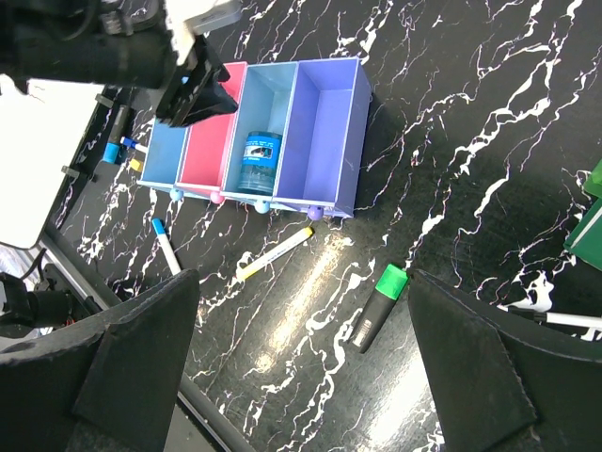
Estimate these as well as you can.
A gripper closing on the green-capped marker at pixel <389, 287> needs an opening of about 1.1 inches.
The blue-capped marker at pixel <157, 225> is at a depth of 22.9 inches.
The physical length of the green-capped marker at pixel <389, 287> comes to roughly 4.0 inches.
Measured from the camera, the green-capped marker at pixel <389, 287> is 15.9 inches away.
